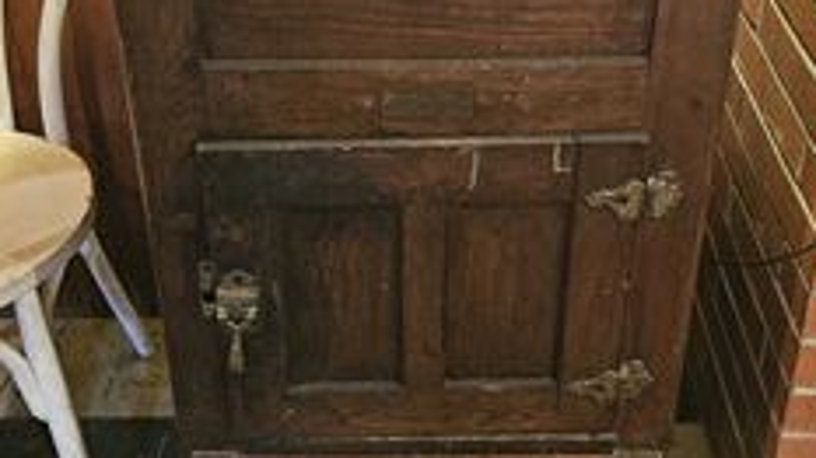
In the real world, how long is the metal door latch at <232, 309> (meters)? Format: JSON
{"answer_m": 0.1}

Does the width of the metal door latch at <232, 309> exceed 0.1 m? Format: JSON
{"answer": false}

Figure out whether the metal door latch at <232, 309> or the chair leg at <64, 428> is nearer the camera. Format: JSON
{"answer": "metal door latch"}

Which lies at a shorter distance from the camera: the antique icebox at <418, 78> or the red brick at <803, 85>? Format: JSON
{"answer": "antique icebox"}

